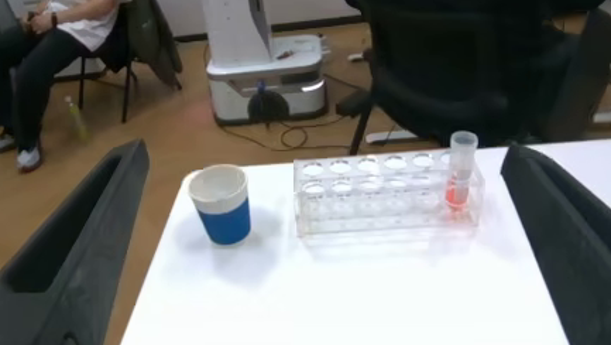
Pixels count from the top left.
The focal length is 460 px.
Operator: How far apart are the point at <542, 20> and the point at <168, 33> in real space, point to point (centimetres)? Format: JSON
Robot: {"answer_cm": 206.6}
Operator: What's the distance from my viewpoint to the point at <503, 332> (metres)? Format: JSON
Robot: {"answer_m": 0.475}
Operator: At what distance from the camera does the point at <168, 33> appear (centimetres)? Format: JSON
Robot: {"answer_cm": 258.7}
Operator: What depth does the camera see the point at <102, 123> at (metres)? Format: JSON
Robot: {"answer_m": 2.498}
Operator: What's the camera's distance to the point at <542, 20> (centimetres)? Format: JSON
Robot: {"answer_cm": 108.2}
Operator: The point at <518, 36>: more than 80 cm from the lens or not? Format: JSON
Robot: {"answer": true}
